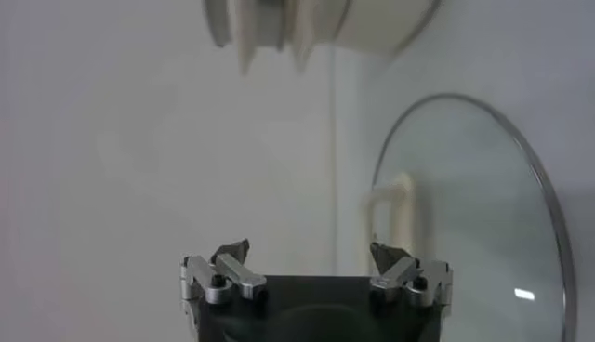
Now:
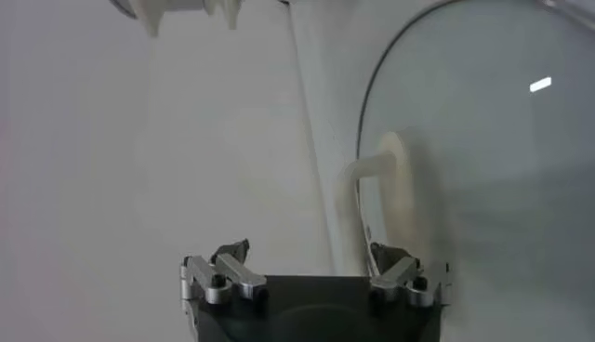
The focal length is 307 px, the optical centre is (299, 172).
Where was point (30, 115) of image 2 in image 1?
[98, 98]
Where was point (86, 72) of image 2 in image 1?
[148, 66]
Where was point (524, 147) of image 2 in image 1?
[483, 199]
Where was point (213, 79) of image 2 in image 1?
[254, 85]
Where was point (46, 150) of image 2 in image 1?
[109, 129]
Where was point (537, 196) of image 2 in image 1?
[486, 230]
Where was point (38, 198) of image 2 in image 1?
[99, 169]
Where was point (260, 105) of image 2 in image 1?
[292, 113]
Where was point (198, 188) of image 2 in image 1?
[231, 177]
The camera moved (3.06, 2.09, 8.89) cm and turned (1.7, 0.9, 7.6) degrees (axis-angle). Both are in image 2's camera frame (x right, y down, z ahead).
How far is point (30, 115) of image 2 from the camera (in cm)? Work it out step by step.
Same point in image 1: (98, 98)
Lens distortion: small
With the camera's turn undone = (98, 98) rotated by (-1.7, -0.9, -7.6) degrees = (85, 134)
Parallax in x = 85 - 30 = 55 px
Pixels from centre = 85 - 299 = -214 px
Depth = (focal length * move right - pixels from centre * move ahead) / parallax = (307 * 3.06 - (-214) * 8.89) / 55 = (939.42 - (-1902.46)) / 55 = 2841.88 / 55 = 51.7 cm
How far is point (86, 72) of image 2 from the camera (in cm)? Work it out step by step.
Same point in image 1: (148, 66)
Lens distortion: small
With the camera's turn undone = (148, 66) rotated by (-1.7, -0.9, -7.6) degrees = (131, 96)
Parallax in x = 131 - 86 = 45 px
Pixels from centre = 131 - 299 = -168 px
Depth = (focal length * move right - pixels from centre * move ahead) / parallax = (307 * 3.06 - (-168) * 8.89) / 45 = (939.42 - (-1493.52)) / 45 = 2432.94 / 45 = 54.1 cm
